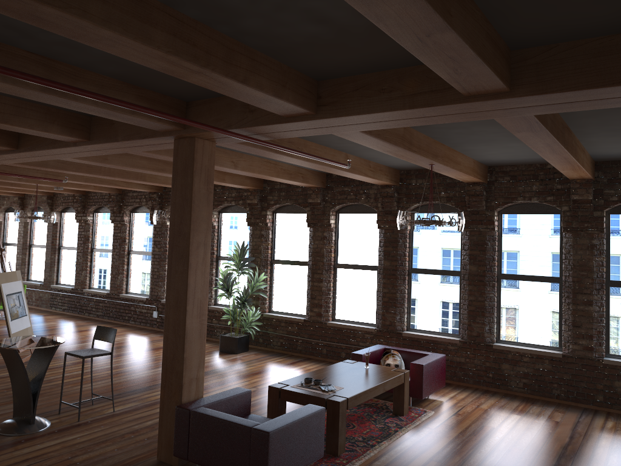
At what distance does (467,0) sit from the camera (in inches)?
105

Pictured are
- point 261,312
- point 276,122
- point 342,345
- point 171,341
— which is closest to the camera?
point 276,122

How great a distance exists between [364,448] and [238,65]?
4104 millimetres

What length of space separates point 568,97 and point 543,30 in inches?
20.2

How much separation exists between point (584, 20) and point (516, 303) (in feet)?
19.5

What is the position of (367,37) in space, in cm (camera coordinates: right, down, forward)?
(35, -105, 332)

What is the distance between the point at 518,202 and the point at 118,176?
6.75 m

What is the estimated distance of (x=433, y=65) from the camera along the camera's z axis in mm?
2988

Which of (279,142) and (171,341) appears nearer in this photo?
(171,341)

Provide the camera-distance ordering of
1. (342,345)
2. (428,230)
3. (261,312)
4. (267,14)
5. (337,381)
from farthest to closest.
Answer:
1. (261,312)
2. (342,345)
3. (428,230)
4. (337,381)
5. (267,14)

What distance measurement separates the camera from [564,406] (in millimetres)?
7389

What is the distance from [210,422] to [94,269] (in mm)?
10345

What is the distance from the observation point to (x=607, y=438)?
6151mm

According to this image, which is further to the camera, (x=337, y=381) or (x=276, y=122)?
(x=337, y=381)

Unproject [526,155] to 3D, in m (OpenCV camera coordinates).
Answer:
(2.90, -0.71, 7.24)

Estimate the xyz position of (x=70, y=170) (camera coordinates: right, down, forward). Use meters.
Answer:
(-3.94, -0.62, 8.83)

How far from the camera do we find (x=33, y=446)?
5.31 m

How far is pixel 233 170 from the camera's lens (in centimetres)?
785

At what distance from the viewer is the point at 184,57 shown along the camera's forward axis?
306cm

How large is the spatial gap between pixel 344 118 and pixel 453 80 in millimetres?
1105

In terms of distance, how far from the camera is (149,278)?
12675mm

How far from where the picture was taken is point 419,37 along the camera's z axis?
2588 millimetres

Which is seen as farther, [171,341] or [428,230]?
[428,230]
